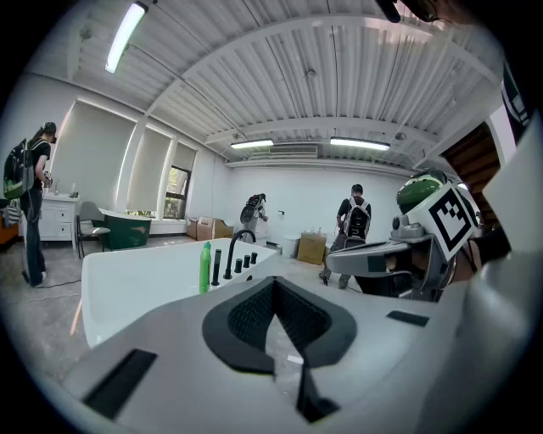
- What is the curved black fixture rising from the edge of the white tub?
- A faucet
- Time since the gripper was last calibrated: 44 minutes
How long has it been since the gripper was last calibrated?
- It has been 44 minutes since the gripper was last calibrated.
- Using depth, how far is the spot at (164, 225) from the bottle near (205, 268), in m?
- About 3.23 metres.
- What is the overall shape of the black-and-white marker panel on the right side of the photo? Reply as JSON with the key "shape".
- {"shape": "square"}
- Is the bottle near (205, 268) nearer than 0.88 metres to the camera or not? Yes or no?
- Yes.
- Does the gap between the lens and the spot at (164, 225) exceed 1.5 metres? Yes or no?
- Yes.
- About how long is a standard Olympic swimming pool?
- A standard Olympic swimming pool is 50 metres long.
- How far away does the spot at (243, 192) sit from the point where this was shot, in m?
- About 4.27 metres.
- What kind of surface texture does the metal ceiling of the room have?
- Ridged, corrugated lines
